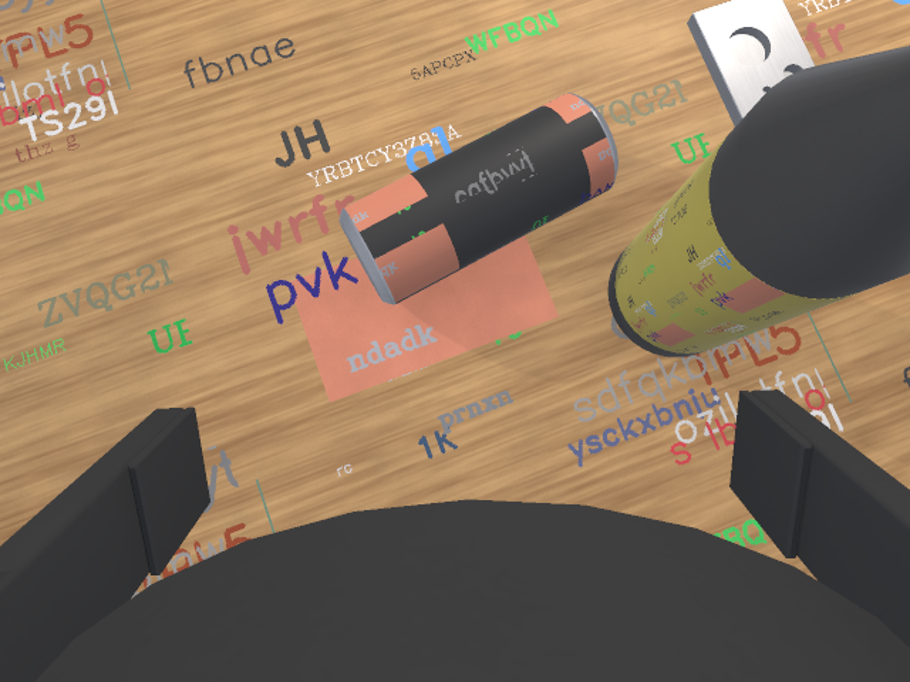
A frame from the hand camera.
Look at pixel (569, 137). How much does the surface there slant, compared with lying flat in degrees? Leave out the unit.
5
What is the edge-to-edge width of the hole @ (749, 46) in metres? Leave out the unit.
0.024
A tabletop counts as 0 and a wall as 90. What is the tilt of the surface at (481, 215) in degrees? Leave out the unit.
33
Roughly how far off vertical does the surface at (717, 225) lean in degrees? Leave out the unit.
1
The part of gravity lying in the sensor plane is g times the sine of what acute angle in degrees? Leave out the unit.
10
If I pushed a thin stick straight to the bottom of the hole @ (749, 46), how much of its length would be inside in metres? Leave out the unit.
0.006
